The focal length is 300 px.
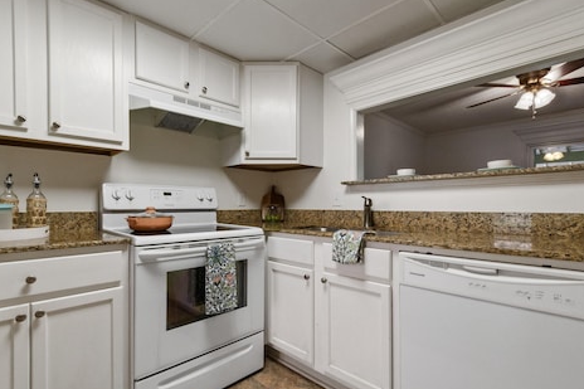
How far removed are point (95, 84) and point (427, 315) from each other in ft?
6.56

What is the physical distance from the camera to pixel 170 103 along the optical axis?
1865mm

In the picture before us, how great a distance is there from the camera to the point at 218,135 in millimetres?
2458

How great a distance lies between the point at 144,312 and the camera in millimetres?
1402

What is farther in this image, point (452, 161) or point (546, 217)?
point (452, 161)

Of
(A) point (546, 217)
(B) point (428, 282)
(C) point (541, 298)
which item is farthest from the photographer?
(A) point (546, 217)

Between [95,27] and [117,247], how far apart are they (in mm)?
1177

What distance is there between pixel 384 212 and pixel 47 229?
6.47 ft

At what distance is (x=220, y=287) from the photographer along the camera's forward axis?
1613mm

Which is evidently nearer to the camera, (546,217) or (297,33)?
(546,217)

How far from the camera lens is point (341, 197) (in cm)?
238

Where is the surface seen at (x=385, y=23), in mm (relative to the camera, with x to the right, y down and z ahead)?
(559, -1010, 1878)

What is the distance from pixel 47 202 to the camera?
1.66 meters

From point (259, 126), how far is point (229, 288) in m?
1.22

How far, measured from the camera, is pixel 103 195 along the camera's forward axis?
70.4 inches

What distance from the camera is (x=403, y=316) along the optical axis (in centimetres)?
136

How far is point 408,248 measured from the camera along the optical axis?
1.39 metres

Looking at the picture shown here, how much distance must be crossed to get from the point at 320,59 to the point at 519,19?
1193 mm

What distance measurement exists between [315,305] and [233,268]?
1.75ft

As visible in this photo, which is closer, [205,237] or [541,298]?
[541,298]

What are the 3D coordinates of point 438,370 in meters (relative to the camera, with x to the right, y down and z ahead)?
(0.62, 0.75, 1.23)

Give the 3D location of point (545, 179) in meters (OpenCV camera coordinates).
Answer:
(1.27, -0.07, 1.53)

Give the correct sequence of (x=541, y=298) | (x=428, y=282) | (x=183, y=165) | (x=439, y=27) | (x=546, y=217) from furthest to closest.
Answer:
1. (x=183, y=165)
2. (x=439, y=27)
3. (x=546, y=217)
4. (x=428, y=282)
5. (x=541, y=298)
